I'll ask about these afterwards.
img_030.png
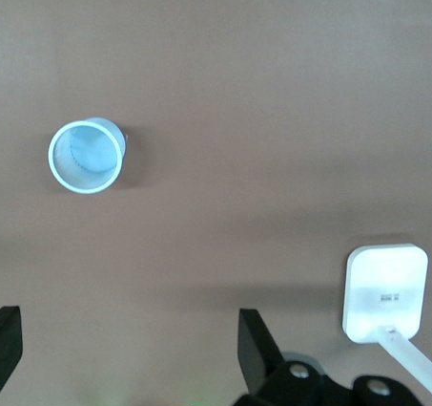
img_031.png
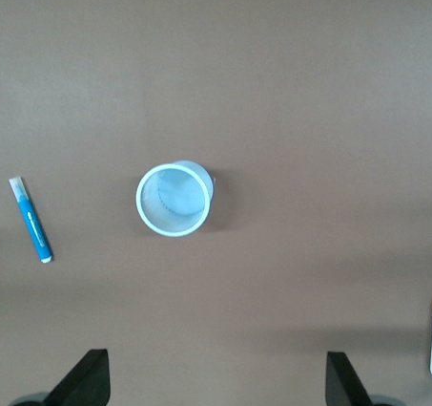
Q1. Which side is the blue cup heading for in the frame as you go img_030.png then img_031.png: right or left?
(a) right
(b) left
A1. (a)

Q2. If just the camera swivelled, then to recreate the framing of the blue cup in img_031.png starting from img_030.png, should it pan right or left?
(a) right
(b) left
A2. (b)

